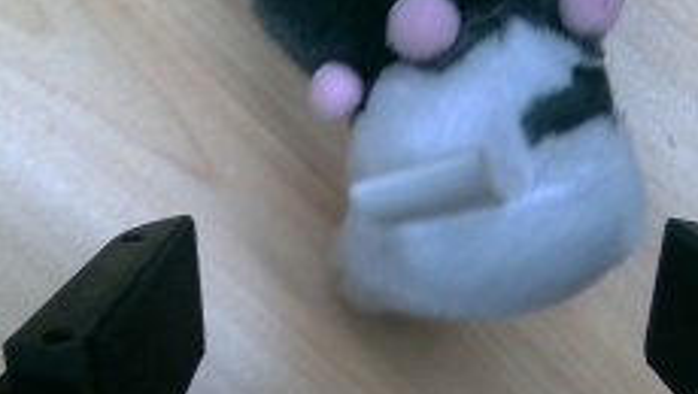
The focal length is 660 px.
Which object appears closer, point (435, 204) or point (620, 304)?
point (435, 204)

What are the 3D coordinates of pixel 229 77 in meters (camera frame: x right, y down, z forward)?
(-0.026, -0.026, 0.149)

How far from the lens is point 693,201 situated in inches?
5.81

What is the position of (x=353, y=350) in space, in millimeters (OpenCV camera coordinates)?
(1, 35, 149)

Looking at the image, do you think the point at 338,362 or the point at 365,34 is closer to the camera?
the point at 365,34

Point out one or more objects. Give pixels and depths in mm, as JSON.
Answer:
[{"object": "small plush toy", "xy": [490, 207], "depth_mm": 98}]

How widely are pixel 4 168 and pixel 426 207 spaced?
0.334 feet

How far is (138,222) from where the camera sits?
0.149m

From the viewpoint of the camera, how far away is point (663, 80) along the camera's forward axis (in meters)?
0.147

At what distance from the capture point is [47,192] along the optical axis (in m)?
0.150

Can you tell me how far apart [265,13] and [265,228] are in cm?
5.1

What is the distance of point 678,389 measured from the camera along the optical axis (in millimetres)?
90

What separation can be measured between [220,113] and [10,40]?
49 mm

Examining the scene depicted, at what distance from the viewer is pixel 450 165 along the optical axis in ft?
0.318

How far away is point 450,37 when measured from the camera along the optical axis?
0.099 metres

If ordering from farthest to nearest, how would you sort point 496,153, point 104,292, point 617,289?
1. point 617,289
2. point 496,153
3. point 104,292

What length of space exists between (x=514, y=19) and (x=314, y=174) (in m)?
0.063

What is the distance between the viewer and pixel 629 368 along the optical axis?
0.486 ft
